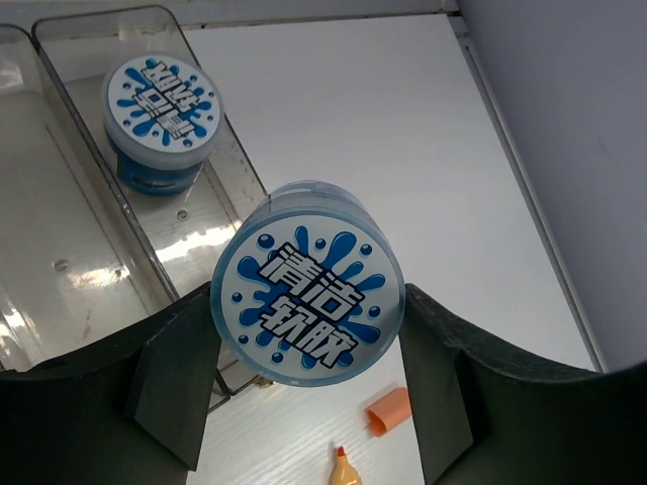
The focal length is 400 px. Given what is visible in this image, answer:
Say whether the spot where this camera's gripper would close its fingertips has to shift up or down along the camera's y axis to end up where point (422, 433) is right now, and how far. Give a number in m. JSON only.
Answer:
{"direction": "down", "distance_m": 0.036}

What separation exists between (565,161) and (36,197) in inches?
20.66

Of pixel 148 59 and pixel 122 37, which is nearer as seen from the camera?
pixel 148 59

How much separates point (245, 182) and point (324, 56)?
0.592ft

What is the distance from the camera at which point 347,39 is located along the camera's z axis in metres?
0.383

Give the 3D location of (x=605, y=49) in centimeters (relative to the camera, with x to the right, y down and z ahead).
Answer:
(29.0, -20.7, 40.7)

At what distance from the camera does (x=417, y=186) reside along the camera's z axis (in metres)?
0.387

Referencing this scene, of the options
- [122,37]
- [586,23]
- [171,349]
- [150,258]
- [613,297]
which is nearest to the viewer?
[171,349]

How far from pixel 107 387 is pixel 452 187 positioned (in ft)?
1.281

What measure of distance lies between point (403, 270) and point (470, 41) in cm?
33.6

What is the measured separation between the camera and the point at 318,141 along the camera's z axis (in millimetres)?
344

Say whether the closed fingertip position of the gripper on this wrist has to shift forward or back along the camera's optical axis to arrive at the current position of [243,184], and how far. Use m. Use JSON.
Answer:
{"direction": "forward", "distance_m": 0.113}

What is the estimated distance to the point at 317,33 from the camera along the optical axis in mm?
367

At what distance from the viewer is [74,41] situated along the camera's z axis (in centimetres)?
22.6

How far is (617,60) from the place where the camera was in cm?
40.3

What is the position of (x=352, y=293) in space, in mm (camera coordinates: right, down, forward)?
(8, 14, 123)

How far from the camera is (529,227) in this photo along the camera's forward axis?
453 mm

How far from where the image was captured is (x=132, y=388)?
3.03 inches

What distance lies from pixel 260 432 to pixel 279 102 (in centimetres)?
25.9

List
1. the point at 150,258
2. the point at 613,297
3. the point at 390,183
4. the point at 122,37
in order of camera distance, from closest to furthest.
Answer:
the point at 150,258, the point at 122,37, the point at 390,183, the point at 613,297

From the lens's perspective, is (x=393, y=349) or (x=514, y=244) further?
(x=514, y=244)

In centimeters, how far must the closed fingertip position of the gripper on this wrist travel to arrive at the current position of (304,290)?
2.8

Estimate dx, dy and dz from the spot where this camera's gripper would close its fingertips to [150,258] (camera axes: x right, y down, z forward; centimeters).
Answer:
(-8.7, -1.1, 5.9)

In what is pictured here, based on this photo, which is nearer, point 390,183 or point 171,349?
point 171,349

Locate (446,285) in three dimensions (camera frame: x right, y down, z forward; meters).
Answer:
(0.115, 0.036, 0.380)

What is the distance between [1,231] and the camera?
0.228 meters

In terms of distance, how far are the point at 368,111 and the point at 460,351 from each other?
0.331 metres
